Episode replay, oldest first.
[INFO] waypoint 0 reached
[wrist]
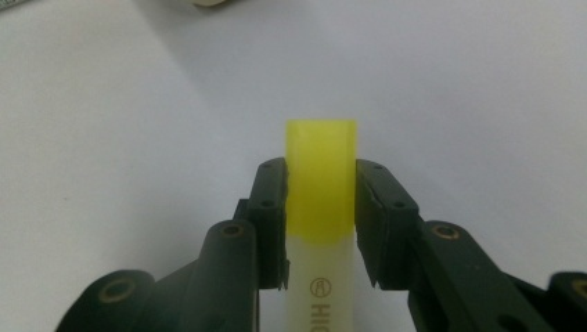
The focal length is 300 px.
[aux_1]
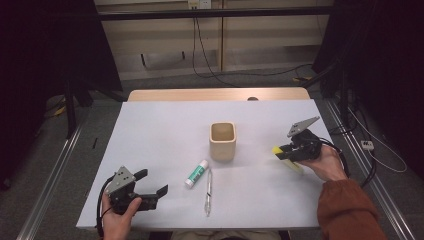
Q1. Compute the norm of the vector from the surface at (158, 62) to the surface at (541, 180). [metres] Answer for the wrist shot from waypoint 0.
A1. Estimated: 0.222 m.

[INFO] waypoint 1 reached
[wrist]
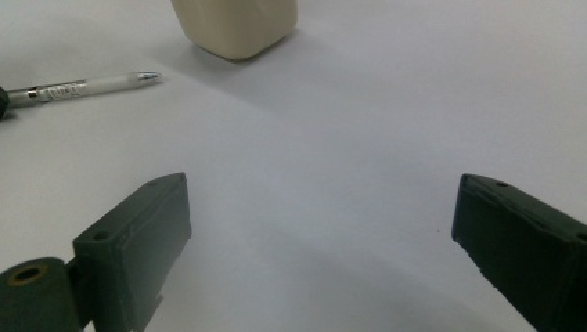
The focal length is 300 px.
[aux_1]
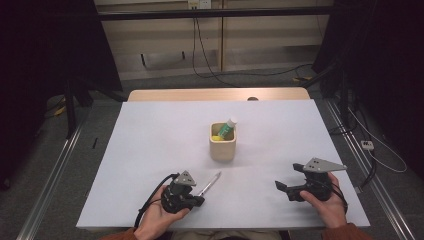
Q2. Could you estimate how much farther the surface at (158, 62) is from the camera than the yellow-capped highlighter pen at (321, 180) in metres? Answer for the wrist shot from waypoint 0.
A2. 0.095 m.

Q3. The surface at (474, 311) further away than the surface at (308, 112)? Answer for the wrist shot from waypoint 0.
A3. No.

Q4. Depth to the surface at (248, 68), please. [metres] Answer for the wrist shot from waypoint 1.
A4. I'd say 0.235 m.

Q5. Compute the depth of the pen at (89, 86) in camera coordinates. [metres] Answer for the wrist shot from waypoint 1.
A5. I'd say 0.225 m.

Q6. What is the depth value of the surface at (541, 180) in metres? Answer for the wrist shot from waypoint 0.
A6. 0.153 m.

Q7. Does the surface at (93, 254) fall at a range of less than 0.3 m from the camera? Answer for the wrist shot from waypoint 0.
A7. Yes.

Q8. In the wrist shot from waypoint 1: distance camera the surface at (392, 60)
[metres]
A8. I'd say 0.224 m.

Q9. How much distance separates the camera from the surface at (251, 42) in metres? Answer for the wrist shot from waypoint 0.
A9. About 0.184 m from the camera.

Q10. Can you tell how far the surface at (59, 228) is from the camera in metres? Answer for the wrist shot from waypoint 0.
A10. Roughly 0.149 m.

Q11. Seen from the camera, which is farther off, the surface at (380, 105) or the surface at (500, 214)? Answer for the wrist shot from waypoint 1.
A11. The surface at (380, 105) is the farther one.

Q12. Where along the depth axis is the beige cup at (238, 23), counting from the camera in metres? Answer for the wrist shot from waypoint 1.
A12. Around 0.211 m.

